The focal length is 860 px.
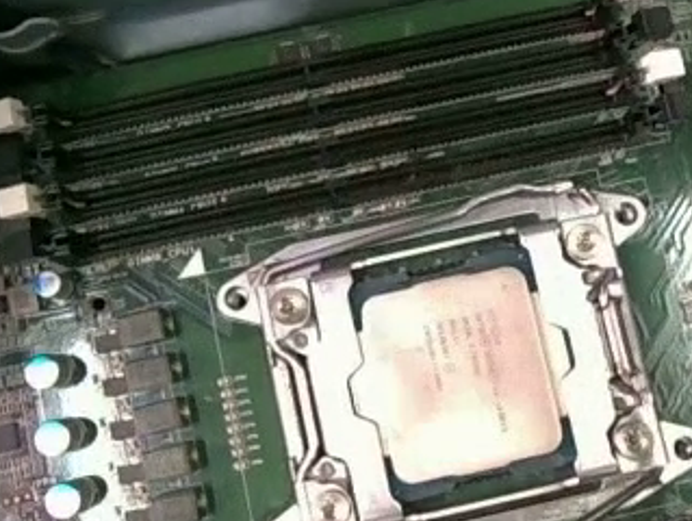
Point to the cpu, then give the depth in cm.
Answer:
(456, 359), 19.1 cm

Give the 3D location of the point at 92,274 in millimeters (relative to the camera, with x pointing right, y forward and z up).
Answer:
(-59, 208, -3)

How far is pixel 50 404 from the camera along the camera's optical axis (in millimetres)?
204

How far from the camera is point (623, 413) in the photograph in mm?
190

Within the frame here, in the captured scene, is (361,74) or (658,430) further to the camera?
(361,74)

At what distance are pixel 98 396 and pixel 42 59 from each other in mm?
80

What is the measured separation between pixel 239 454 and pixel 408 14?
0.369ft

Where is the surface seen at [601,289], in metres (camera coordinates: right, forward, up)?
(0.059, 0.193, -0.007)

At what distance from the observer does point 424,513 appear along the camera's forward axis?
7.49 inches

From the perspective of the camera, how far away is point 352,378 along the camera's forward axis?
19.5cm

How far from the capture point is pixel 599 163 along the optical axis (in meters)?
0.20

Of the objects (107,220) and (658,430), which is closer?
(658,430)

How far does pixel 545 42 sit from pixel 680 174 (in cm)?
4.6

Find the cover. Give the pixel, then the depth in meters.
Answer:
[586,302], 0.192 meters

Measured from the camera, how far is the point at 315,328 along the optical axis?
19.9 cm

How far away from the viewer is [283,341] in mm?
200

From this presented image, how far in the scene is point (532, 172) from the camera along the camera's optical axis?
20.3cm

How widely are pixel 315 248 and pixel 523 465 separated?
0.225 ft
